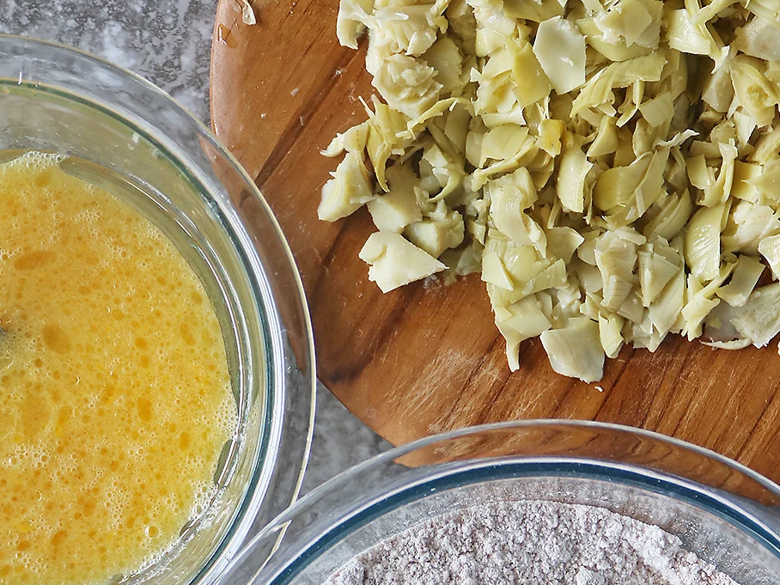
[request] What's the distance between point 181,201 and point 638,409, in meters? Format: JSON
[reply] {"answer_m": 0.152}
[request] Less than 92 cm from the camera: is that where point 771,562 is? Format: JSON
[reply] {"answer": true}
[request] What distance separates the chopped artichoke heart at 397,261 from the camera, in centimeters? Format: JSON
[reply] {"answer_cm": 40.8}
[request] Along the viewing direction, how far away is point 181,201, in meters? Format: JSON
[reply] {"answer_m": 0.418}
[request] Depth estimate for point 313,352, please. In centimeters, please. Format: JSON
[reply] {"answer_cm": 41.6}
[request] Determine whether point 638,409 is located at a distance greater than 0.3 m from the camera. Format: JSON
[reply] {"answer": true}
